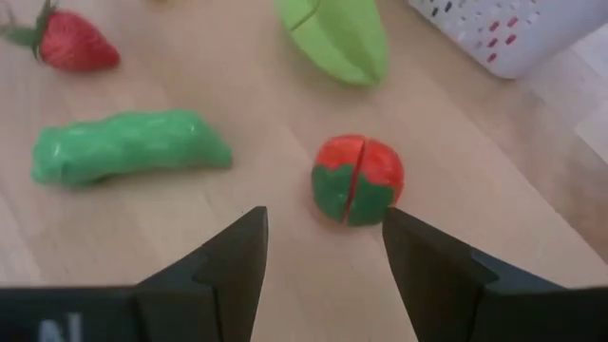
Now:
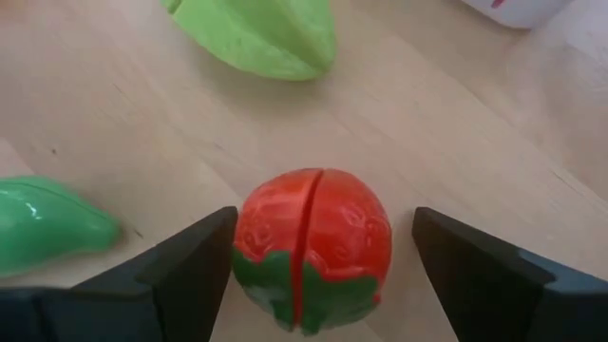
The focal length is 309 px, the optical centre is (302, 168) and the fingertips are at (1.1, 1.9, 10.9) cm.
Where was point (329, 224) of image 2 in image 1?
[374, 160]
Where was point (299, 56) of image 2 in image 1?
[363, 70]
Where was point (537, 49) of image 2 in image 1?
[516, 96]
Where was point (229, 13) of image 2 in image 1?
[326, 36]
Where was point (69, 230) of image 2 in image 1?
[207, 147]
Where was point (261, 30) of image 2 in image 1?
[343, 49]
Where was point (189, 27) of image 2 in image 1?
[301, 41]
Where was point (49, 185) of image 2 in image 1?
[197, 119]
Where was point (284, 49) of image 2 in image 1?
[354, 64]
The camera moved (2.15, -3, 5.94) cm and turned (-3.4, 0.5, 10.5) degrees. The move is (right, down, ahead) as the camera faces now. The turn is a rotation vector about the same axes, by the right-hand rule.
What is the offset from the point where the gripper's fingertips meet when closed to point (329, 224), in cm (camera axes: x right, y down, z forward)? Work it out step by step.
Match in image 1: (374, 160)
Lens distortion: small
With the camera's turn undone = (374, 160) rotated by (3.4, -0.5, -10.5) degrees = (367, 129)
Disparity in y = 129 - 224 = -95 px
Pixels from centre = 129 - 168 = -39 px
Depth = (focal length · move down - pixels from centre · move ahead) / disparity = (309 · (-3) - (-39) · 5.94) / (-95) = (-927 - (-231.66)) / (-95) = -695.34 / (-95) = 7.3 cm
Right of the camera = (x - centre x) · depth / focal length = (329 - 302) · 7.3 / 309 = 0.6 cm
Down from the camera = (y - centre y) · depth / focal length = (224 - 168) · 7.3 / 309 = 1.3 cm
From the fingertips = (right, down, depth) - fingertips = (0.6, 1.3, 7.3) - (1.1, 1.9, 10.9) = (-0.5, -0.6, -3.6) cm
Between the fingers? maybe
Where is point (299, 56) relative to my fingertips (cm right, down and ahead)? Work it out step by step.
Match in image 1: (363, 70)
Lens distortion: small
With the camera's turn undone = (363, 70) rotated by (3.4, -0.5, -10.5) degrees = (341, 40)
Disparity in x = 341 - 299 = 42 px
Pixels from centre = 341 - 302 = 39 px
Depth = (focal length · move right - pixels from centre · move ahead) / disparity = (309 · 2.15 - 39 · 5.94) / 42 = (664.35 - 231.66) / 42 = 432.69 / 42 = 10.3 cm
Right of the camera = (x - centre x) · depth / focal length = (299 - 302) · 10.3 / 309 = -0.1 cm
Down from the camera = (y - centre y) · depth / focal length = (56 - 168) · 10.3 / 309 = -3.7 cm
From the fingertips = (right, down, depth) - fingertips = (-0.1, -3.7, 10.3) - (1.1, 1.9, 10.9) = (-1.2, -5.6, -0.6) cm
Between the fingers? no
